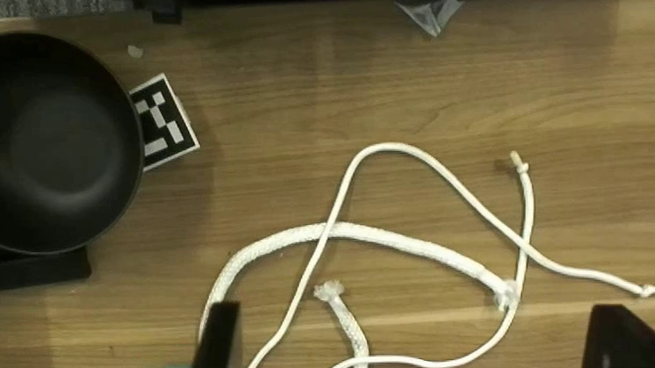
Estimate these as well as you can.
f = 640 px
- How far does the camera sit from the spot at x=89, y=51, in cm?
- about 50.8 centimetres
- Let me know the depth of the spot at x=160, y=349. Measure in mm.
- about 598 millimetres
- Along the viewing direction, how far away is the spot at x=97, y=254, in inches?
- about 22.8 inches
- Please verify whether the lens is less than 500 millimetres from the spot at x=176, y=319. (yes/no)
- no
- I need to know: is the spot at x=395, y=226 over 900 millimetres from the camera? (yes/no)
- no
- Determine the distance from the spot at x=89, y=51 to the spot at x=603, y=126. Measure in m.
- about 0.443 metres
